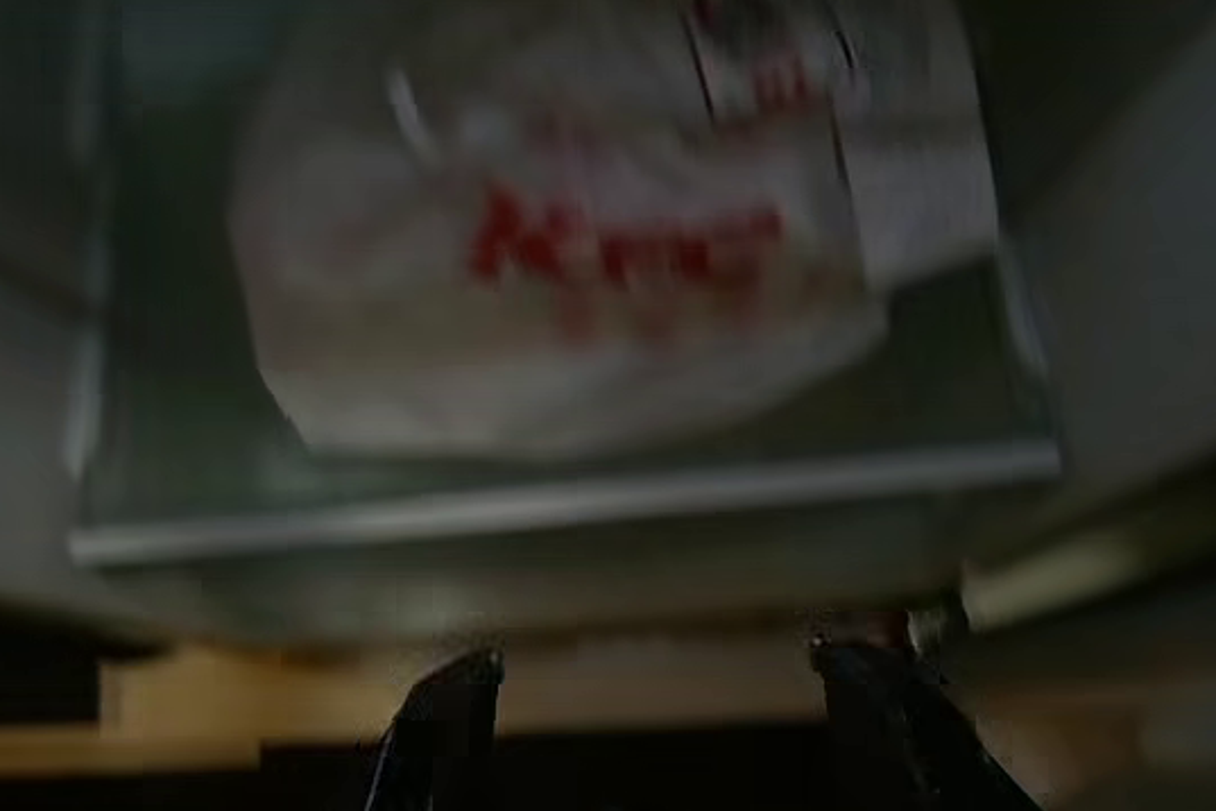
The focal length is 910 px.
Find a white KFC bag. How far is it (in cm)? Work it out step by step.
Pixel: (544, 207)
Endpoints: (232, 208), (854, 208)
Size in pixels = 854 - 232 = 622 px
True size: about 19.1 cm
Depth = focal length * true size / size in pixels = 910 * 19.1 / 622 = 27.9 cm
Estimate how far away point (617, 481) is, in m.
0.341
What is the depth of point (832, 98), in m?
0.264
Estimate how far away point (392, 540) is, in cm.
35.6
